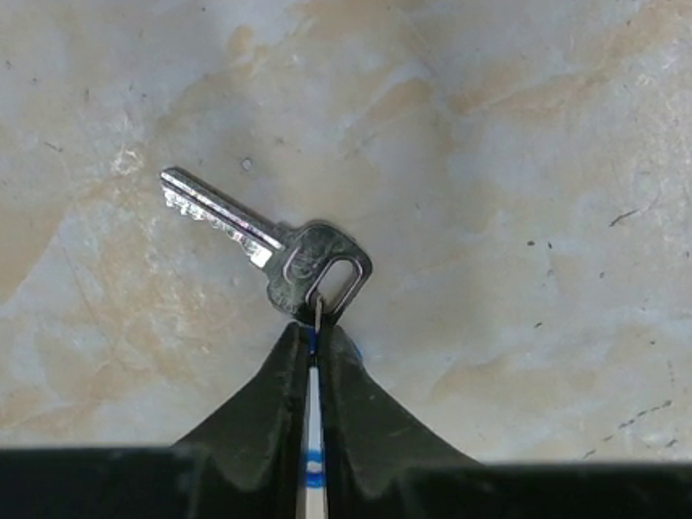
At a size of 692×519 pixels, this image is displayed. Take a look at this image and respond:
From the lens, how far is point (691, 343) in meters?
0.152

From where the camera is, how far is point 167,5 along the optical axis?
0.423 feet

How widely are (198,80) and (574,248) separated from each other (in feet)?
0.299

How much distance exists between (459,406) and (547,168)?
63 millimetres

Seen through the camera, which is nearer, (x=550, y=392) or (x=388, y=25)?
(x=388, y=25)

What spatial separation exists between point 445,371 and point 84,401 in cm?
9.6

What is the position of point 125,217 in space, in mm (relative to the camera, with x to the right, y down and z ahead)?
(-52, -10, 146)

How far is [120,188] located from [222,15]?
0.046m

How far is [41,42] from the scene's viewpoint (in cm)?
13.3

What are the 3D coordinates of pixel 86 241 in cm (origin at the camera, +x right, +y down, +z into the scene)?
(-6.3, -0.4, 14.9)

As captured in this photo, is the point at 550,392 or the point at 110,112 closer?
the point at 110,112

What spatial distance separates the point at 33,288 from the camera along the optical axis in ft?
0.506

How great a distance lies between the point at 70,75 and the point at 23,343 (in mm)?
72

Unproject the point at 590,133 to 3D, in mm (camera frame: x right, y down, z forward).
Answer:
(51, -26, 135)

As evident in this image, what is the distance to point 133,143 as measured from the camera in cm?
14.0

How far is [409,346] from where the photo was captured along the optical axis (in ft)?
0.510

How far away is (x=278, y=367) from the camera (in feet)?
0.376

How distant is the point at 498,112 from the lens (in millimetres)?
134

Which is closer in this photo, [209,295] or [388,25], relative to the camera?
[388,25]

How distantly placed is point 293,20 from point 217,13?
0.052 ft

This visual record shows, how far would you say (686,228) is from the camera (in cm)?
14.2
